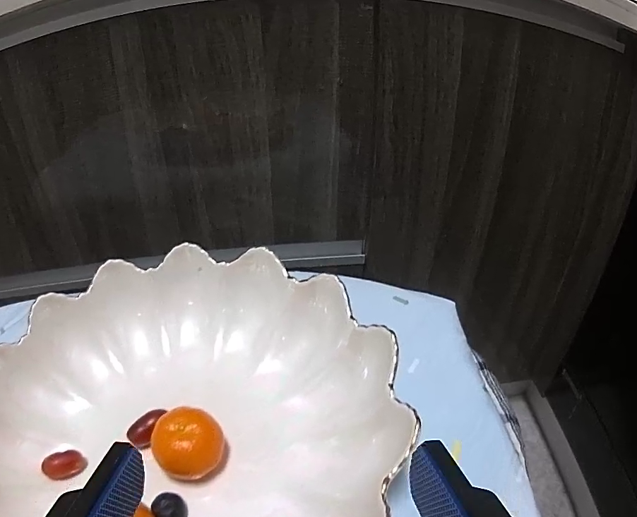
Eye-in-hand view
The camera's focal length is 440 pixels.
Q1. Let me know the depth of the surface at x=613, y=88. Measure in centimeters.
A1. Estimated at 47.7 cm.

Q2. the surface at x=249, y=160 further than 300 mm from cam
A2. yes

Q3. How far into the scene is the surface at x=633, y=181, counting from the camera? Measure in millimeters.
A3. The surface at x=633, y=181 sits about 514 mm away.

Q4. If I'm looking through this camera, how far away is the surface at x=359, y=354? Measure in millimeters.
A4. Around 272 mm.

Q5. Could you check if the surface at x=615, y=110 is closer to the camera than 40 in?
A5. yes

